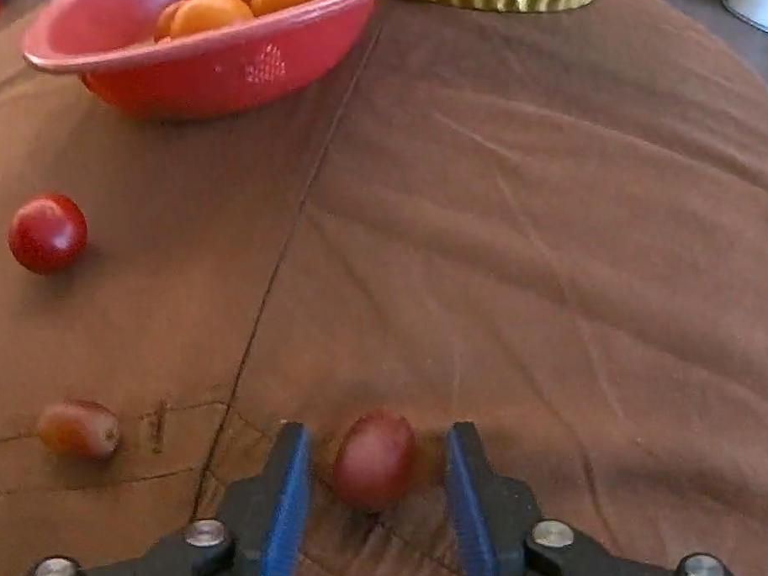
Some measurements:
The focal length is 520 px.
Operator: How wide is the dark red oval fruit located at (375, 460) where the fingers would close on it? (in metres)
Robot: 0.019 m
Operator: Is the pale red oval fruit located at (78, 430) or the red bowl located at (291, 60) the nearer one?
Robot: The pale red oval fruit
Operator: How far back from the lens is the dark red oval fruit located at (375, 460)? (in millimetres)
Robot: 114 mm
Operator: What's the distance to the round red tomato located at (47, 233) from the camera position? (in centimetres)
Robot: 15.4 cm
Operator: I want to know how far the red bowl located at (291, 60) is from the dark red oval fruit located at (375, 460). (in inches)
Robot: 6.2 in
